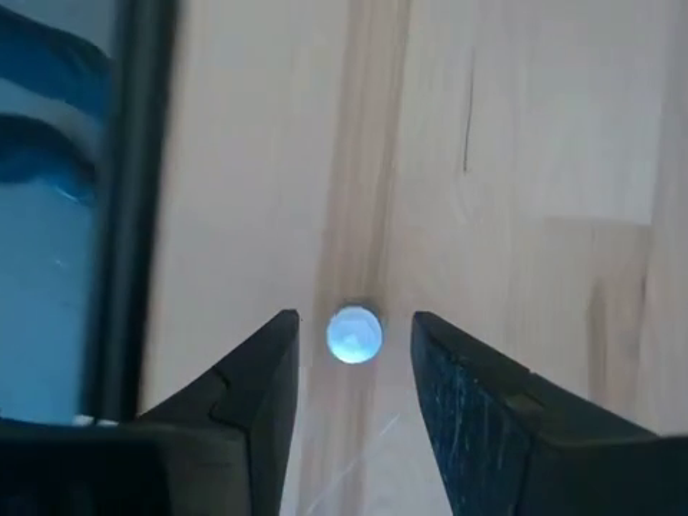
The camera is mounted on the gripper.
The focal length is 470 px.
Query: How far is pixel column 662, row 268 from me, looking through this camera? A rough figure will do.
Result: about 18 cm
Query: distance from camera to pixel column 439, row 188? A rough figure will do.
Result: about 18 cm
Query: How much more distant from the viewpoint is pixel column 66, row 337 than pixel column 624, row 228? A rough figure will do.
Result: about 82 cm
Query: Does pixel column 331, row 109 appear deeper in the image than pixel column 284, row 367? Return a boolean.
Result: true
Query: Depth of pixel column 220, row 181 from the viewer? A rough figure will do.
Result: about 19 cm
